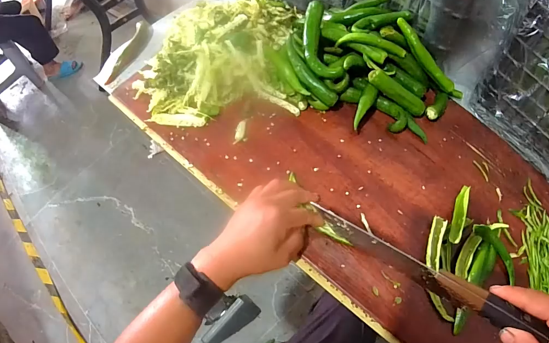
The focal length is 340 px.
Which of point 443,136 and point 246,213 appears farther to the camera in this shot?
point 443,136

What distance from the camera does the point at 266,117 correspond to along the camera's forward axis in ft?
1.61

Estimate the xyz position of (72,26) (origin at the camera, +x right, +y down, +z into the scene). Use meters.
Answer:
(-1.334, -1.029, 1.835)

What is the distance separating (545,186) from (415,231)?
30.0cm

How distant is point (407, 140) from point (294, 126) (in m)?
0.17

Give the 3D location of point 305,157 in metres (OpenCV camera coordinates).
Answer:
(0.042, -0.020, 0.464)

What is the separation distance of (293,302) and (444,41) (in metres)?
0.89

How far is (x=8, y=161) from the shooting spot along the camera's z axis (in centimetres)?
127.4

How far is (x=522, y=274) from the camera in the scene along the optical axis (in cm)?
38.2

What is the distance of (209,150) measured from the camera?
46.7 cm

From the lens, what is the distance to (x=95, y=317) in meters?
0.95

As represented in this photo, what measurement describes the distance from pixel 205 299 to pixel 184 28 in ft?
1.42

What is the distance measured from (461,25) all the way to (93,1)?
4.569ft

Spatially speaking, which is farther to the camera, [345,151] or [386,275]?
[345,151]

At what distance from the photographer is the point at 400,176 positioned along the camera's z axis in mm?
454

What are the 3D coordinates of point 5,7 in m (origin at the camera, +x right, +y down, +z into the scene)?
(-1.547, -1.039, 1.333)

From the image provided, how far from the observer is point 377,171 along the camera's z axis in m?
0.46

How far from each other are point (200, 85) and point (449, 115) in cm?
41.4

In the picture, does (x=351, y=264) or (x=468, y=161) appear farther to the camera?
(x=468, y=161)

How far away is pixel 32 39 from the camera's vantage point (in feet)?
4.98

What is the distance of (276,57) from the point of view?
52.8 centimetres
